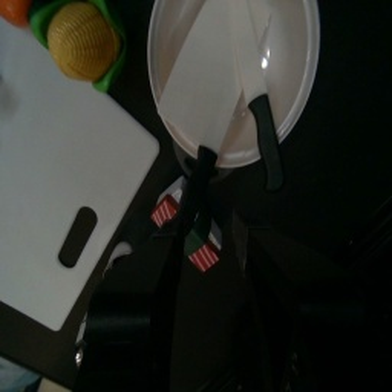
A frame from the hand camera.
Input: Between the surface at (x=222, y=293) and the white bowl at (x=284, y=46), what's the distance?
A. 0.415 metres
B. 0.076 metres
C. 0.133 metres
D. 0.235 metres
Output: D
Input: the camera and the surface at (x=207, y=74) more than 0.09 metres apart?
A. No
B. Yes
Output: B
Input: Measure the straight-line distance from the surface at (x=30, y=372) to the surface at (x=282, y=63).
A. 0.256 metres
B. 0.503 metres
Output: B
Input: Which is closer to the camera if you compare the surface at (x=222, y=293) and the white bowl at (x=284, y=46)?
A. the white bowl at (x=284, y=46)
B. the surface at (x=222, y=293)
Output: A
Input: Is the gap between the camera and the surface at (x=30, y=372) smaller than 0.8 metres?
A. Yes
B. No
Output: A
